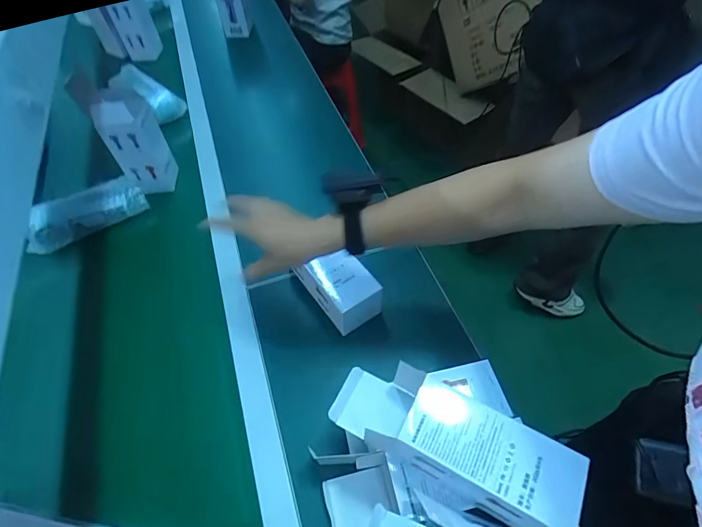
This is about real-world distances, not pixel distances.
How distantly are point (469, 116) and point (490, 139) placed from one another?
12.4cm

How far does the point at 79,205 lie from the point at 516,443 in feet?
2.351

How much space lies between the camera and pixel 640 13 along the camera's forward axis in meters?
0.772

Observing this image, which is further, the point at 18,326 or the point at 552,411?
the point at 552,411

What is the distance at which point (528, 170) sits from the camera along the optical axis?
389 millimetres

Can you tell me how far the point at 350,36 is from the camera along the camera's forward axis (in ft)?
4.922

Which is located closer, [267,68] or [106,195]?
[106,195]

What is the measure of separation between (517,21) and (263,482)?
4.733ft

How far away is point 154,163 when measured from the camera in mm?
682

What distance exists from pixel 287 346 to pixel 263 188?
2.867 feet

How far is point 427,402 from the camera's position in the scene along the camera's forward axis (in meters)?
0.388

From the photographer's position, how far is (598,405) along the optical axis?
1.224 m

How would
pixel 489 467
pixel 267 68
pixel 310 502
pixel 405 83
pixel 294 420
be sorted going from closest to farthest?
pixel 489 467
pixel 310 502
pixel 294 420
pixel 267 68
pixel 405 83

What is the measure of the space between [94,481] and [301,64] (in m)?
0.863

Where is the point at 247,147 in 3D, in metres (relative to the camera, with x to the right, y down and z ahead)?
(-0.307, -0.344, 1.152)

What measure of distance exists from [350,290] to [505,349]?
3.359 ft

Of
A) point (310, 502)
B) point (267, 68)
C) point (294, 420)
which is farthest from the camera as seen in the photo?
point (267, 68)

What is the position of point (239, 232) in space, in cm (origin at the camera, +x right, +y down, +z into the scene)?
(-13.6, -3.8, 47.5)

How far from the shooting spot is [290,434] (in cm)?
51.4

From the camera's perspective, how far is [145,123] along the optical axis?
2.183ft

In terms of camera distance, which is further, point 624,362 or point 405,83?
point 405,83

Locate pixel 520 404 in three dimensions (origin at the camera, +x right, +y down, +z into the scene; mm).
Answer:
(561, 468, 1285)

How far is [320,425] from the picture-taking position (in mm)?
520
